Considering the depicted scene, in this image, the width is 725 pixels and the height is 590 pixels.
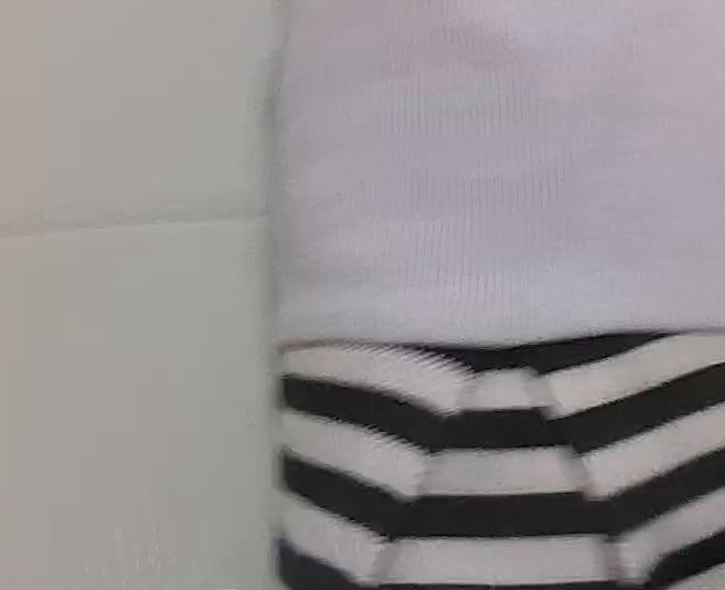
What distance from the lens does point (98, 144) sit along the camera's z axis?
21.7 centimetres

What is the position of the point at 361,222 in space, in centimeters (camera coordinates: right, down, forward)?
(0.0, -1.7, 19.1)

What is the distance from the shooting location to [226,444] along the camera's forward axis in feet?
0.613

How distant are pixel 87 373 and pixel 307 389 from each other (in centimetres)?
5.3

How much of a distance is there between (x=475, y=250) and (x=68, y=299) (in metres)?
0.097

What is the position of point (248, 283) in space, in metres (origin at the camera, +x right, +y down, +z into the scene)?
(-0.029, -0.003, 0.210)

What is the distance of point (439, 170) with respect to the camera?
191 millimetres

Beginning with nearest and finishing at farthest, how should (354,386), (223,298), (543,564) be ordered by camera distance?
(543,564) < (354,386) < (223,298)

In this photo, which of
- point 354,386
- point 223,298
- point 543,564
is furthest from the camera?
point 223,298

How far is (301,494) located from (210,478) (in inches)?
1.03

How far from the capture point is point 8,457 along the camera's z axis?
170 mm

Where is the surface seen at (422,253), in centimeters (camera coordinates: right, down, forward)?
(1.3, -0.9, 18.3)

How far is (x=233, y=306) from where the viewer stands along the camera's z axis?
205mm

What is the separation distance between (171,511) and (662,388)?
0.112 m

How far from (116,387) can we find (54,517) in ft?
0.110

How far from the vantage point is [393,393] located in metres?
0.169

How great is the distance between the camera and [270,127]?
23.8cm

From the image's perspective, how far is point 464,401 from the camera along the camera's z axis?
165 millimetres

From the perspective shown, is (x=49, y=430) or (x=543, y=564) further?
(x=49, y=430)

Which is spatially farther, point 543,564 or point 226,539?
point 226,539

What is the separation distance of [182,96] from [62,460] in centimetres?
11.3

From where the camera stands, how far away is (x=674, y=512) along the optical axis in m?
0.157
